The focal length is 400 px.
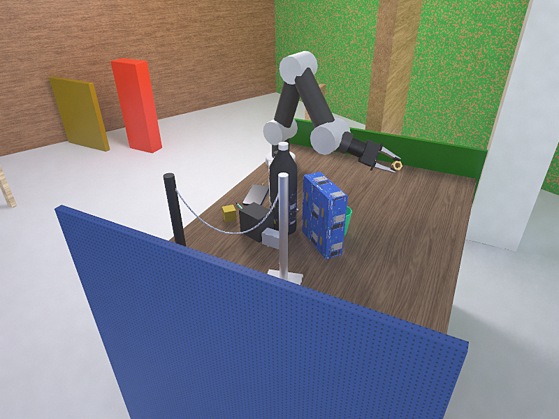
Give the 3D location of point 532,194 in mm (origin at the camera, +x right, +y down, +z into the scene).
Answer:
(1372, -82, 2190)

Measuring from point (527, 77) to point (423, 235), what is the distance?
3.877 feet

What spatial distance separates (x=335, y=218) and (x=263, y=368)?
48.1cm

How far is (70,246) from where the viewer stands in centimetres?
98.7

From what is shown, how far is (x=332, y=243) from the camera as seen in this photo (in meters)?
1.22

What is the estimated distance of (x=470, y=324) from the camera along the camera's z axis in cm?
192.7

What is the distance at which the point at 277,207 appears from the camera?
1.29 meters

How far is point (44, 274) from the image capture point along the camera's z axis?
2252 mm

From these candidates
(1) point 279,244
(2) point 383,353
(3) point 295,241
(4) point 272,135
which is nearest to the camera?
(2) point 383,353

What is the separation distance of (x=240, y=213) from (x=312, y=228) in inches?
9.56

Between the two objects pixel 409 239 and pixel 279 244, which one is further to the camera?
pixel 409 239

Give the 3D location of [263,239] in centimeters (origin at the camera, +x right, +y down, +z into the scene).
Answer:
(-5.3, 9.5, 129.5)

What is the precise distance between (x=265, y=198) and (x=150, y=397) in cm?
77.0

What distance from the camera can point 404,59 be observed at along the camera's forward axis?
237.9cm

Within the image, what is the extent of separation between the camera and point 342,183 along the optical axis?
165.0cm

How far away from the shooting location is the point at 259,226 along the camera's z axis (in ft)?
4.21

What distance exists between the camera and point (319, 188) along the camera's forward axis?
117.8 cm

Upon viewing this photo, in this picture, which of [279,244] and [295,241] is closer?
[279,244]

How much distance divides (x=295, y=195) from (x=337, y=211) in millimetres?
184

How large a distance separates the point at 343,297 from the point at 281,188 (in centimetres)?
35.8

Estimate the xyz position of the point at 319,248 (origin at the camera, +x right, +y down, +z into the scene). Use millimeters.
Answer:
(126, 124, 1263)

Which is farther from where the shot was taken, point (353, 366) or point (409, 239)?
point (409, 239)

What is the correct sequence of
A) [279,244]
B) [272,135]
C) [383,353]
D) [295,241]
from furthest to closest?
[272,135], [295,241], [279,244], [383,353]
